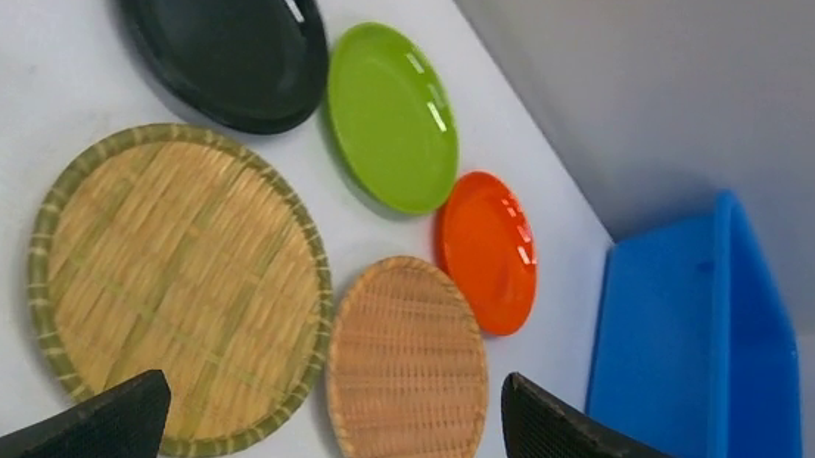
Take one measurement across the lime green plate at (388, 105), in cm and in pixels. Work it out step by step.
Real span ≈ 14.7 cm
Edge pixels: (360, 24), (423, 212)
Span in the image = √((423 - 360)² + (212 - 24)²) = 198 px
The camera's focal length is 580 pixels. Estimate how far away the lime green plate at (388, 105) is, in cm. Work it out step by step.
Depth = focal length × real span / span in the image = 580 × 14.7 / 198 = 43.1 cm
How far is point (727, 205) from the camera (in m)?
0.64
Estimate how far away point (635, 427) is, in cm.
58.8
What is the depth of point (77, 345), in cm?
26.2
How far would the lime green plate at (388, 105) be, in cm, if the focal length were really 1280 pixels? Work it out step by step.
Depth = focal length × real span / span in the image = 1280 × 14.7 / 198 = 95.0 cm
